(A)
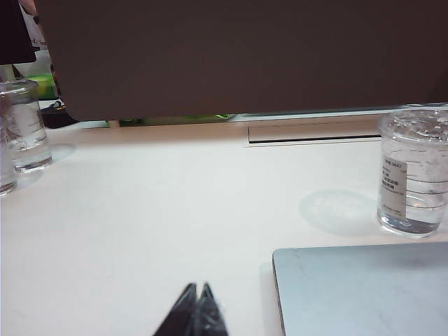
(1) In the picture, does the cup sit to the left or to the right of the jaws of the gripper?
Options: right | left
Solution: right
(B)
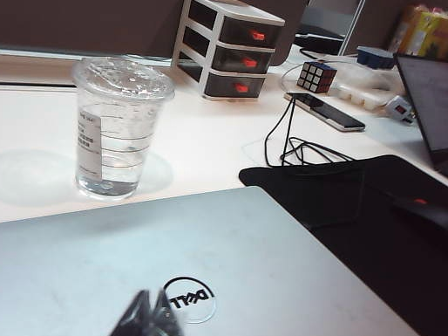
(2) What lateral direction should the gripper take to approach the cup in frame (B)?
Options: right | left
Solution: left
